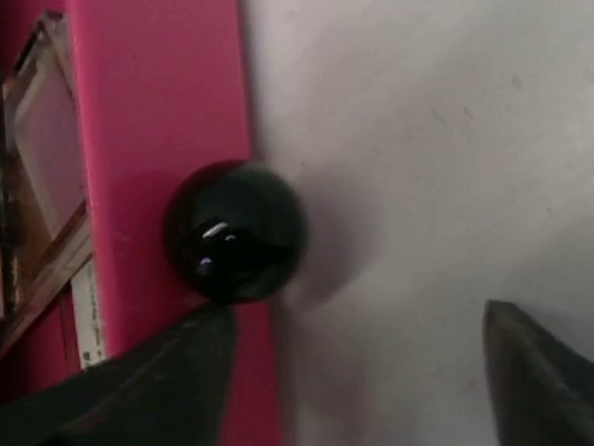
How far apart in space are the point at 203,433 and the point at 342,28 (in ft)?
0.325

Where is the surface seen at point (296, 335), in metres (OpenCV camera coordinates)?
(0.000, 0.030, 0.181)

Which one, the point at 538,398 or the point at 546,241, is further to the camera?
the point at 546,241

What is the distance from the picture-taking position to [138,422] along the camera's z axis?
99 mm

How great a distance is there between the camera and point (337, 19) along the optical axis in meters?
0.167

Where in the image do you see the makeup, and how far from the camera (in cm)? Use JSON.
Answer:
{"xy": [18, 175], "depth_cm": 17.7}

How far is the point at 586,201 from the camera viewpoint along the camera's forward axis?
5.31 inches

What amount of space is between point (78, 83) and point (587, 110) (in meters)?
0.100

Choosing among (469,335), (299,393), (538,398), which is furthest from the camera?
(299,393)

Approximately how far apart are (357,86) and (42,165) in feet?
0.258

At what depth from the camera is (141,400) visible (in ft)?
0.328

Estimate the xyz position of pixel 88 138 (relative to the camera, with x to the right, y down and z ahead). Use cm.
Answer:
(-3.8, -1.5, 12.9)

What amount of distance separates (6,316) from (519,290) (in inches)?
5.07

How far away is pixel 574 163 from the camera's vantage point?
136 millimetres

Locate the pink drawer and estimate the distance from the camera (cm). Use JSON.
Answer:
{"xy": [155, 12], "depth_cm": 14.5}

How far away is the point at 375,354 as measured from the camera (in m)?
0.167

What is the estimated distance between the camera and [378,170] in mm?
163

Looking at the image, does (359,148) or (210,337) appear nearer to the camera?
(210,337)

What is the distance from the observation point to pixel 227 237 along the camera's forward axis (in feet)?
0.429
